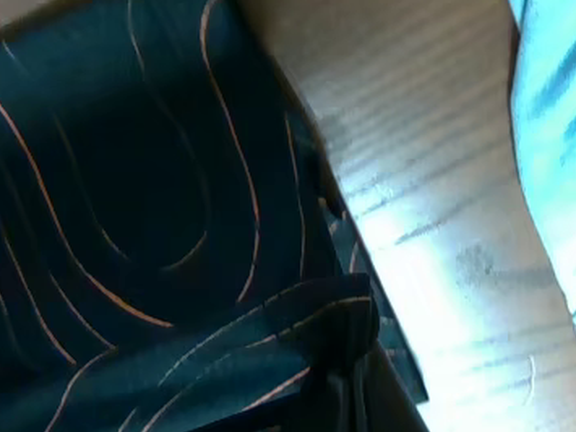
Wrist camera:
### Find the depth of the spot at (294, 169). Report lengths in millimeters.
168

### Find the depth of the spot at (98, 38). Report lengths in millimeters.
152

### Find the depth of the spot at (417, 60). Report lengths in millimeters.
157

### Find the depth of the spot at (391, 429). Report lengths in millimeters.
66

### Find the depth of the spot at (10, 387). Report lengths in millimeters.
205

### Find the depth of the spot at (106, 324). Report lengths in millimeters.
193

